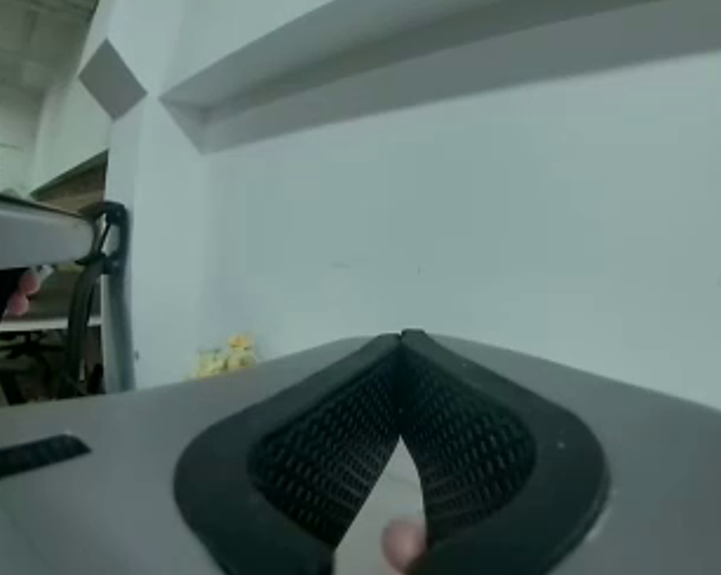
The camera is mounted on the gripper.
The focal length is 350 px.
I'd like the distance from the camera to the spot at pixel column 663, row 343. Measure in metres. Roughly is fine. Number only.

0.38

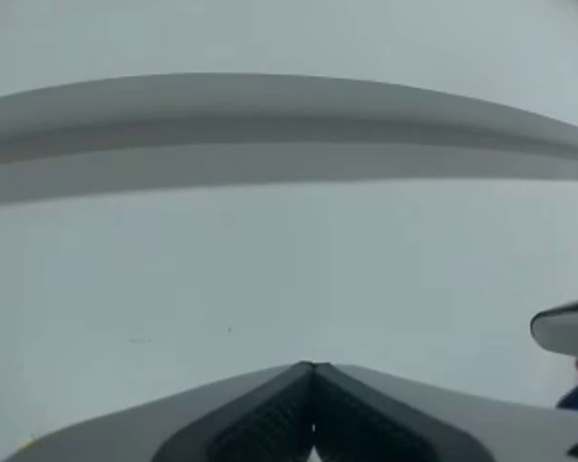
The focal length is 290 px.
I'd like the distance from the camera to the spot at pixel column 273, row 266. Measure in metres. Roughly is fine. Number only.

0.57

